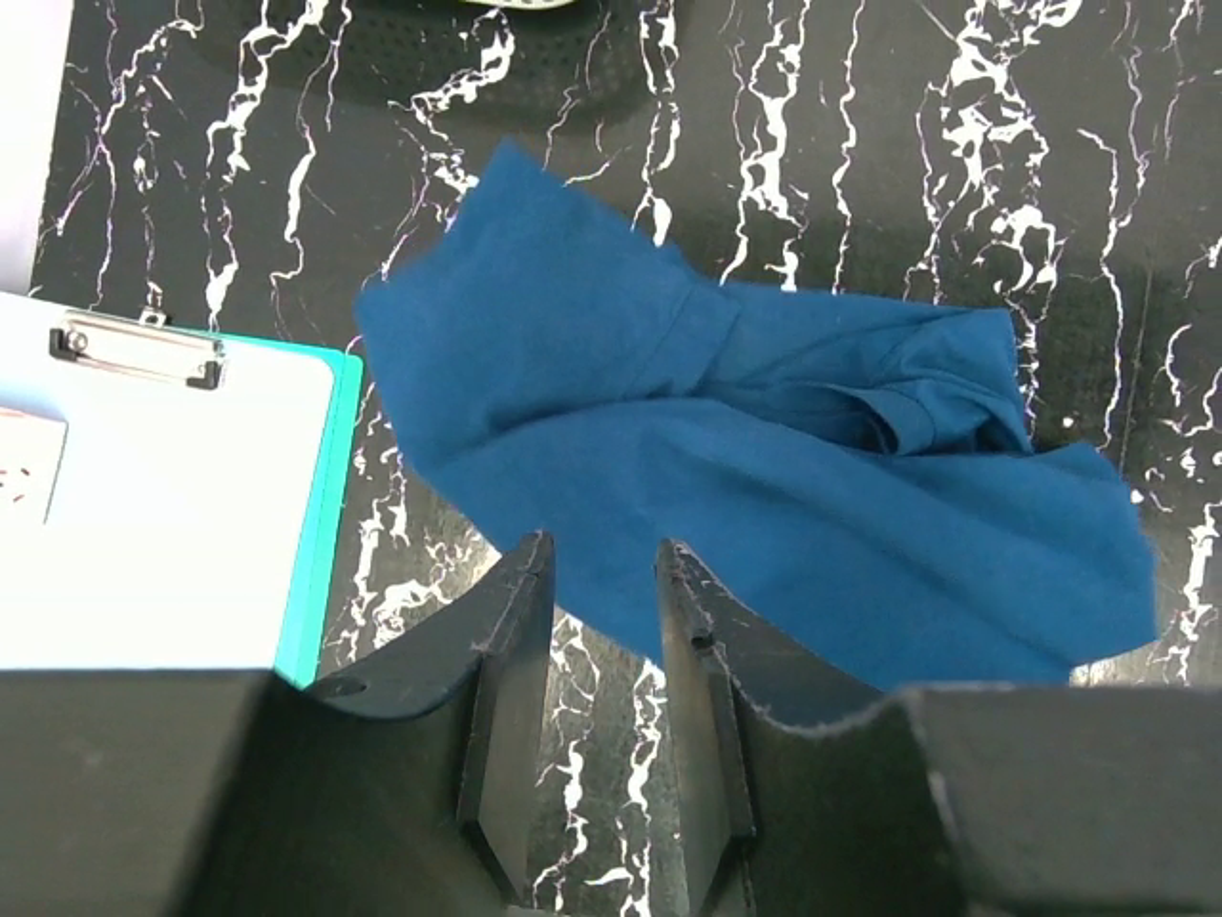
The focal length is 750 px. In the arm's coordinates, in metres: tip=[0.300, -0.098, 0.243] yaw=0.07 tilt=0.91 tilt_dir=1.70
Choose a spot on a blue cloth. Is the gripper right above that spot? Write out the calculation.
Blue cloth: pixel (617, 402)
Going straight down, the gripper lands at: (639, 525)
Gap right in the picture ≈ -0.012 m
Gap up in the picture ≈ 0.061 m
Picture right, in the arm's axes = (cos(yaw), sin(yaw)) = (cos(0.07), sin(0.07)) = (0.998, 0.070)
Picture up, in the arm's axes = (-sin(yaw), cos(yaw)) = (-0.070, 0.998)
Move = gap right * picture right + gap up * picture up = -0.012 * (0.998, 0.070) + 0.061 * (-0.070, 0.998) = (-0.016, 0.060) m
Goal = tip + move = (0.300, -0.098) + (-0.016, 0.060) = (0.284, -0.038) m
Distance to move = sqrt((-0.016)^2 + 0.060^2) = 0.062 m
Lined up (within 0.02 m)? 0.062 >= 0.02, so no
